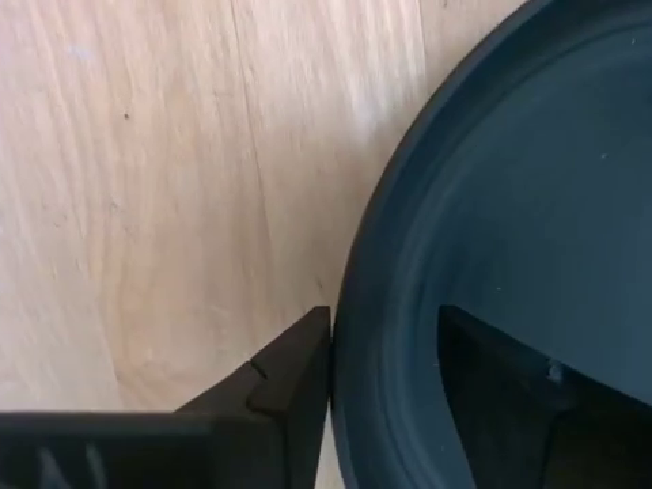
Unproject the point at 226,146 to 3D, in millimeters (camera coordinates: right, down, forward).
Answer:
(-25, -25, 113)

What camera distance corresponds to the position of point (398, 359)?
0.355 feet

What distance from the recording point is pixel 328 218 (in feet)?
0.39

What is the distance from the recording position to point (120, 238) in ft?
0.38

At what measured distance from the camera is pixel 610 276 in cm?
11.8

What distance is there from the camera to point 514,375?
68 millimetres

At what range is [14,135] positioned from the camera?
0.357 ft

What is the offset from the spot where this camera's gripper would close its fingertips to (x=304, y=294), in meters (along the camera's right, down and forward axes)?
(-0.020, -0.005, 0.012)

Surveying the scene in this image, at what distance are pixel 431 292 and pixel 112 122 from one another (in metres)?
0.09

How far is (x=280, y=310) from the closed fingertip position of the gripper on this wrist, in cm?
2.9

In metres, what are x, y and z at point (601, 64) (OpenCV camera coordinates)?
(0.065, -0.043, 0.102)

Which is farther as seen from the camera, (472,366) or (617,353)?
(617,353)

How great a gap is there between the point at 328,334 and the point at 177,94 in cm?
7.0

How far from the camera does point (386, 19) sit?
0.11 metres

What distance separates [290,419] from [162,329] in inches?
2.77

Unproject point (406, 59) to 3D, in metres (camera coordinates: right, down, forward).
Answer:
(0.021, -0.048, 0.113)

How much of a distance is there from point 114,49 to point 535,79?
0.10m

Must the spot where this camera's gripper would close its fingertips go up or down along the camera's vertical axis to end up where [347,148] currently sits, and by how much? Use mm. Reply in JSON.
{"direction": "up", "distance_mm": 44}

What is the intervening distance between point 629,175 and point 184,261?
0.393 feet

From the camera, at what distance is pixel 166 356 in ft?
0.40

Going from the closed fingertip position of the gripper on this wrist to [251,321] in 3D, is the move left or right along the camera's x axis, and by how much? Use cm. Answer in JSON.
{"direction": "left", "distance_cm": 3.4}

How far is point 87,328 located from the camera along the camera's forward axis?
118mm

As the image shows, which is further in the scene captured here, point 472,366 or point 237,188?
point 237,188

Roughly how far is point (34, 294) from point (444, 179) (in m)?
0.11
